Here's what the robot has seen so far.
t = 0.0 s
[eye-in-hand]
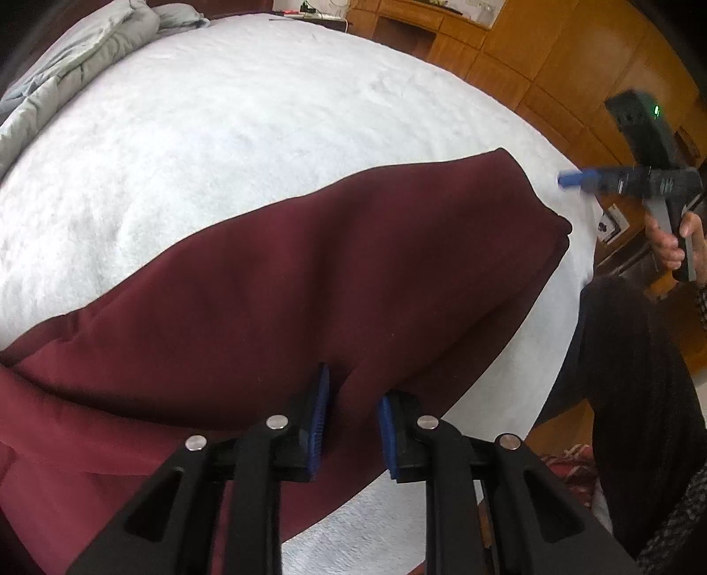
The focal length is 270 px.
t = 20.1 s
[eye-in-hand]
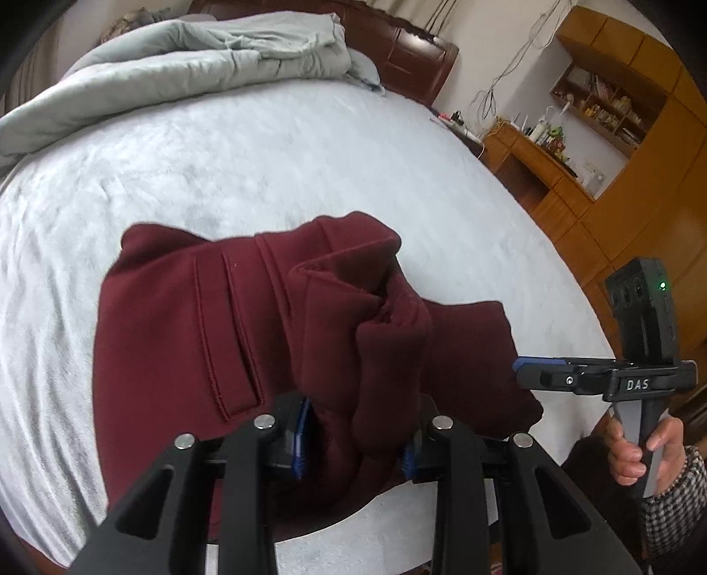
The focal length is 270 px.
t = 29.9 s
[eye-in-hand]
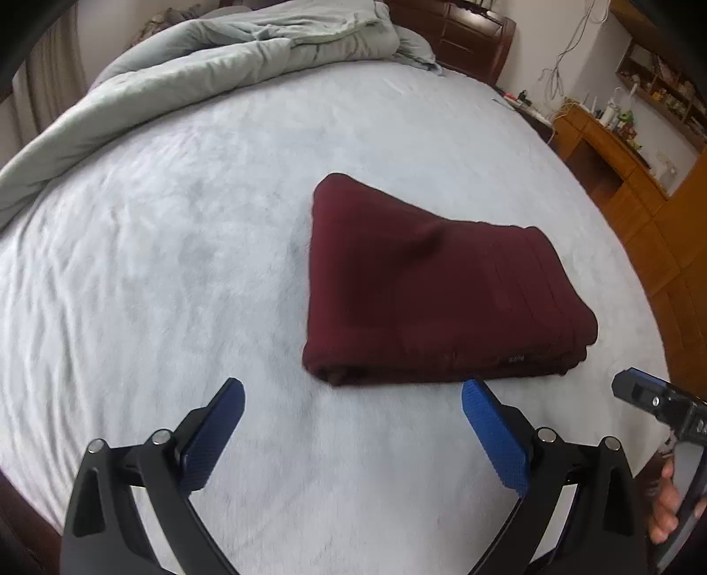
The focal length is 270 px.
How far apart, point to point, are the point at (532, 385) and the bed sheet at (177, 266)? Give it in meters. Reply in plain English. About 0.380 metres apart.
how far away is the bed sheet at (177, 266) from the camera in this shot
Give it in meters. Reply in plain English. It's about 0.225 metres away.
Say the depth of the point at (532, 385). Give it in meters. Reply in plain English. Looks like 0.229 metres.
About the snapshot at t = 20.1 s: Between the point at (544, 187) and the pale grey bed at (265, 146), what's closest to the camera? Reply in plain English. That's the pale grey bed at (265, 146).
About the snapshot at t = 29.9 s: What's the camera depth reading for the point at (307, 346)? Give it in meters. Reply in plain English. Looks like 0.161 metres.
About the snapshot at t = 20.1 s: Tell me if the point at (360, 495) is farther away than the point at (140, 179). No
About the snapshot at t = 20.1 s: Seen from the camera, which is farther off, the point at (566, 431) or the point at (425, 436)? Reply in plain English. The point at (566, 431), it's more distant.
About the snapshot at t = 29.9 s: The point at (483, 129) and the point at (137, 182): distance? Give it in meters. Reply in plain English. Straight line: 0.818 metres.
